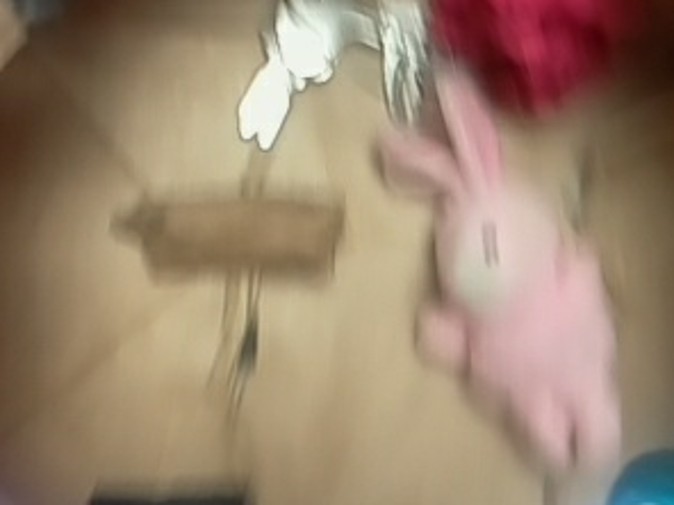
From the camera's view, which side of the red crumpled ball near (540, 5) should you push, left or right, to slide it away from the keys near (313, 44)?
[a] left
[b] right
a

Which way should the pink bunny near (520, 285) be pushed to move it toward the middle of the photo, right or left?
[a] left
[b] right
a

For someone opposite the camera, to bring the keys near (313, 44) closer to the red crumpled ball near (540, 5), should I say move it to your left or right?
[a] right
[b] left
b

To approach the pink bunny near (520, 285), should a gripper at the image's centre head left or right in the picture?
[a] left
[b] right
b

